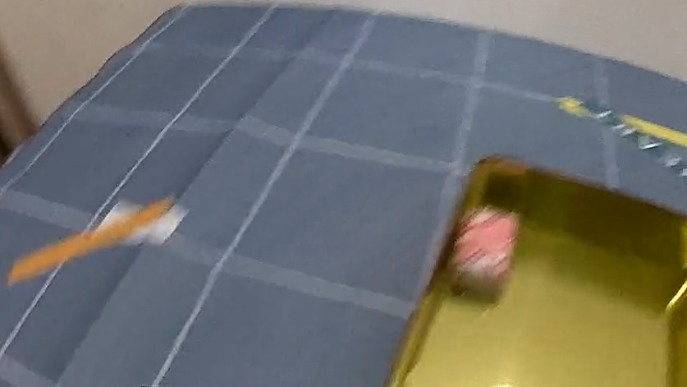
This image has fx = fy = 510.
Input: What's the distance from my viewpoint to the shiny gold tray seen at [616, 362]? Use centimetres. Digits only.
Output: 24.8
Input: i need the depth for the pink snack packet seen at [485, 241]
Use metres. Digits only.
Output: 0.277
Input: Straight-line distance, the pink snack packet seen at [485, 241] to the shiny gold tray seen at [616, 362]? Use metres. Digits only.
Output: 0.105
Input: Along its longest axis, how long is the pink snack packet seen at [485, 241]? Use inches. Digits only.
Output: 2.1
